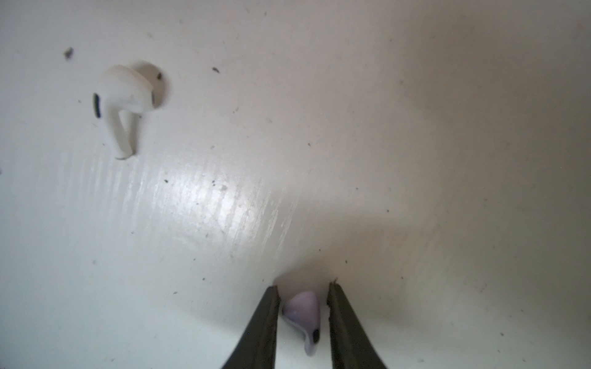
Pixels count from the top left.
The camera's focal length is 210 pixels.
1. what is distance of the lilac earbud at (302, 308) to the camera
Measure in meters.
around 0.087m
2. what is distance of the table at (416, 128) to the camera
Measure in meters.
around 0.083m
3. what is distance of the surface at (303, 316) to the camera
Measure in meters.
around 0.086m
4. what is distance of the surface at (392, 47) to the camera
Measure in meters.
around 0.078m
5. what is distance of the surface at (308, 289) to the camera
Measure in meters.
around 0.097m
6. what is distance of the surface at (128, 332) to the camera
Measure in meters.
around 0.099m
